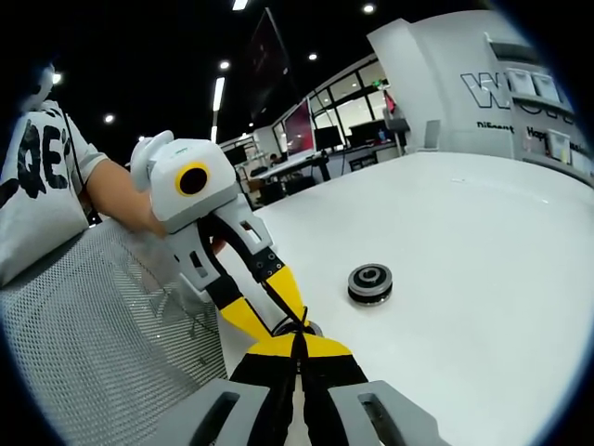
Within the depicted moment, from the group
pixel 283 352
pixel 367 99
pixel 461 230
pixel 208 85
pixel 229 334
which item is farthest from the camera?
pixel 367 99

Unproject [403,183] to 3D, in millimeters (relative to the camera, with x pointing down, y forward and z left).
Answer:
(-135, 437, -267)

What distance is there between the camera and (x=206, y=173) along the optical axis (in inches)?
5.02

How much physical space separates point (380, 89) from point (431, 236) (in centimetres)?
360.3

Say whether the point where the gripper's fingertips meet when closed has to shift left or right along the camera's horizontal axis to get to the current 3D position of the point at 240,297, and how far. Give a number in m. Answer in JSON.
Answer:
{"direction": "left", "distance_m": 0.046}

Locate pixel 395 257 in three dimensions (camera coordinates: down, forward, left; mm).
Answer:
(25, 210, -114)

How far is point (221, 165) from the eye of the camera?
13.3cm

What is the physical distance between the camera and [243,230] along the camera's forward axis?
15.8 cm

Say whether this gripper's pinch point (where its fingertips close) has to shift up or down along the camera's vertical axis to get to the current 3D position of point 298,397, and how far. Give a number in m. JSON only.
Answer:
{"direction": "down", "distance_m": 0.053}

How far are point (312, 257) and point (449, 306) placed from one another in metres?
0.183

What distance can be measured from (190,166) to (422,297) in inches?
8.60

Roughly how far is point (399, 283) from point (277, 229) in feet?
0.888

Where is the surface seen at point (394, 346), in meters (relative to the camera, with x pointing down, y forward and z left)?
(0.083, 0.119, -0.073)

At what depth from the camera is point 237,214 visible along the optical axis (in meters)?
0.164

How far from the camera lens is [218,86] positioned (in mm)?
2324

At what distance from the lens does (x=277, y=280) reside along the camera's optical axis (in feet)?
0.475

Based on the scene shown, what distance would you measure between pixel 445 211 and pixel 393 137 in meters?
2.399

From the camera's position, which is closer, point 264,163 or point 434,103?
point 434,103

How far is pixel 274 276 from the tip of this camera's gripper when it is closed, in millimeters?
44

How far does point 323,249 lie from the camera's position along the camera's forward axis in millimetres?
277

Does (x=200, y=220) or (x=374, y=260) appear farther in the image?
(x=374, y=260)

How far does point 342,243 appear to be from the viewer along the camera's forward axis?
27.4 cm

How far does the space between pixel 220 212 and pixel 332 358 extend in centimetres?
14.0

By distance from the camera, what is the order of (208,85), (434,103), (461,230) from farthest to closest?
(208,85) > (434,103) > (461,230)

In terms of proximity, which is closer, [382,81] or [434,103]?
[434,103]

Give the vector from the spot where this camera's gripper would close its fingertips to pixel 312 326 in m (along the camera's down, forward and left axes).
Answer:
(0.009, 0.017, -0.007)

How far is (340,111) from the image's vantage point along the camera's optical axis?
11.618ft
